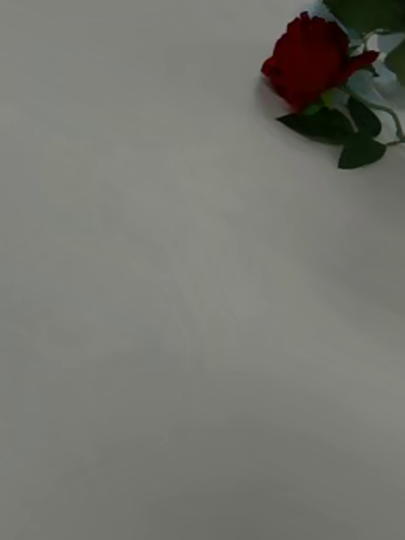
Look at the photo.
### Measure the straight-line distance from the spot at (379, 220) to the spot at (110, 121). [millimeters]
About 241 mm.

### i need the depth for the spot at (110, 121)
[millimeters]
About 491 mm.

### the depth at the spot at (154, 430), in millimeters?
About 379 mm.

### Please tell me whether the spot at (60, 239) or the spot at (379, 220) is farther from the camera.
The spot at (379, 220).

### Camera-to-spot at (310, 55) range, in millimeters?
About 533 mm.

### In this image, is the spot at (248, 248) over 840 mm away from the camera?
No.

